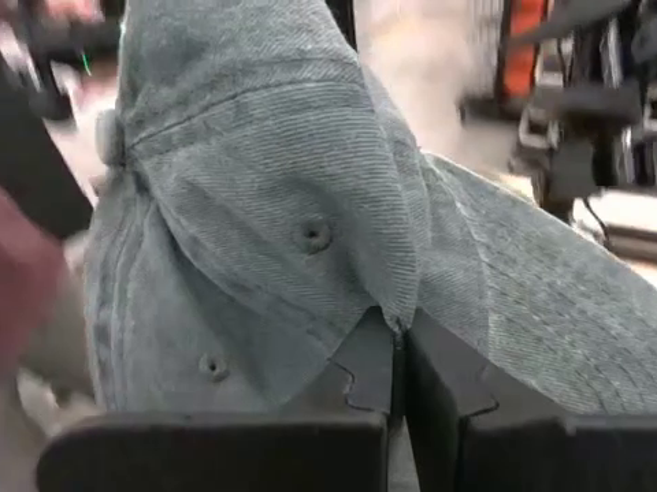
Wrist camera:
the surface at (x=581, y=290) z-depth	12.3 cm.
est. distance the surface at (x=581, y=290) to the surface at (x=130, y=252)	13.7 cm.
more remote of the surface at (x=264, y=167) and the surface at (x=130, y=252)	The surface at (x=130, y=252).
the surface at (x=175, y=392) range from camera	13.7 cm.
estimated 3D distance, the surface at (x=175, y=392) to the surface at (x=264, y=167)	7.6 cm.
